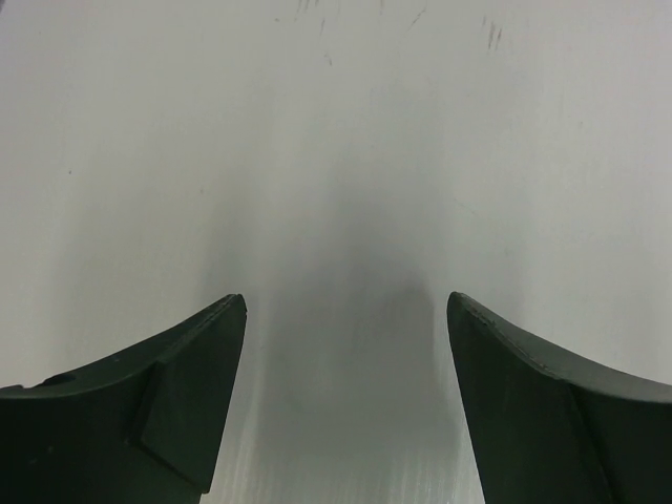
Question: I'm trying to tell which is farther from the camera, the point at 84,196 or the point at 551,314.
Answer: The point at 84,196 lies farther out.

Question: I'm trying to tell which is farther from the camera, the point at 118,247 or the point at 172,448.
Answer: The point at 118,247 lies farther out.

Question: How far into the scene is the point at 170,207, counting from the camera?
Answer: 18.5 cm.

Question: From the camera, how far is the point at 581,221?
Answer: About 17.2 cm from the camera.

